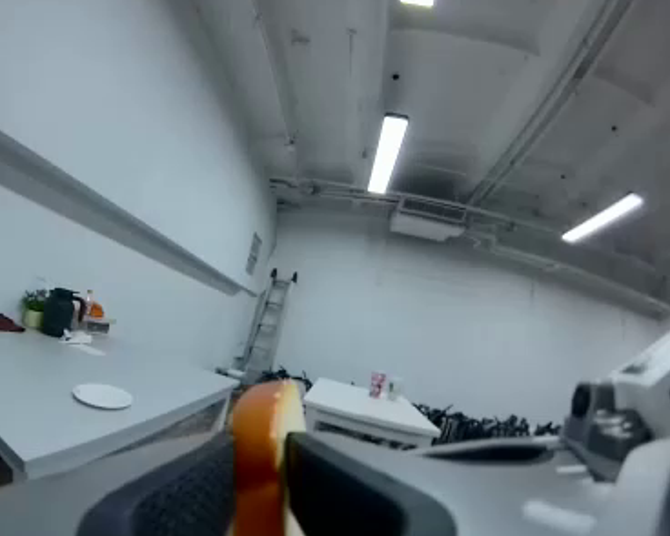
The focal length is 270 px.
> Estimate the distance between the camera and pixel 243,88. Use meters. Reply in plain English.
The scene depth at pixel 243,88 is 2.26 meters.
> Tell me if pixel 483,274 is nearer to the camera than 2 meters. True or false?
false
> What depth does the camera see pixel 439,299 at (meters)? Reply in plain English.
Pixel 439,299 is at a depth of 4.25 meters.
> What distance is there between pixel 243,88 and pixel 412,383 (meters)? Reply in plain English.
Between pixel 243,88 and pixel 412,383, the distance is 4.21 meters.
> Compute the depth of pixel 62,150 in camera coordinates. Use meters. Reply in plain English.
In this image, the depth of pixel 62,150 is roughly 0.75 meters.
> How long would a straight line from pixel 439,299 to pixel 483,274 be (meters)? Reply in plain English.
A string stretched from pixel 439,299 to pixel 483,274 would measure 0.87 meters.
